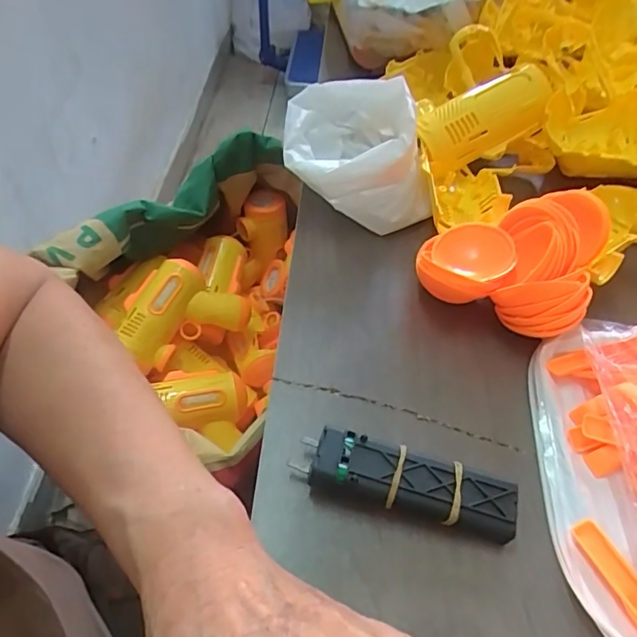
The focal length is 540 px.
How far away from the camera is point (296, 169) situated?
0.401 m

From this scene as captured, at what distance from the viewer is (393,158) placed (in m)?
0.397

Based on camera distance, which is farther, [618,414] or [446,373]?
[446,373]

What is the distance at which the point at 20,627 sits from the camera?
0.255m

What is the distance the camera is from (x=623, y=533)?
0.292 metres

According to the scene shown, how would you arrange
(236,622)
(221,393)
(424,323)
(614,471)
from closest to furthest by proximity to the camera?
(236,622) < (614,471) < (424,323) < (221,393)

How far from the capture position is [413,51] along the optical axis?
53.4 cm

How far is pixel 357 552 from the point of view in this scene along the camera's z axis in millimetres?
278

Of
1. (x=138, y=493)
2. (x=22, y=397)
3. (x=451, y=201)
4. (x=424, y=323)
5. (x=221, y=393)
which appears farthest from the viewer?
(x=221, y=393)

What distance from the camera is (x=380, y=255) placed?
415mm

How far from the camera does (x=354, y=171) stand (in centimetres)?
39.6

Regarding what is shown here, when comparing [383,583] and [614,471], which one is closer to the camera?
[383,583]

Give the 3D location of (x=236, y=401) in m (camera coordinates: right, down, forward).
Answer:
(-0.089, 0.090, 0.582)

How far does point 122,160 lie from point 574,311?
3.417 ft

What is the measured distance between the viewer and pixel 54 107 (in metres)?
0.846

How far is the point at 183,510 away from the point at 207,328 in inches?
16.71

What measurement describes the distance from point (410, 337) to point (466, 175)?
7.11 inches

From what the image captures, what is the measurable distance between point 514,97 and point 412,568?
0.376m

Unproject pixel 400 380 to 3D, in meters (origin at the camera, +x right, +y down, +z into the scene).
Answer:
(0.053, 0.040, 0.344)

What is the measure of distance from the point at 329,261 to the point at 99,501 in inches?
9.22

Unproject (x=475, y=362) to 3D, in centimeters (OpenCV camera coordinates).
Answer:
(10.5, 2.9, 35.7)

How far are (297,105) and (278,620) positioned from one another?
0.374m

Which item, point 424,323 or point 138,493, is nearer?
point 138,493
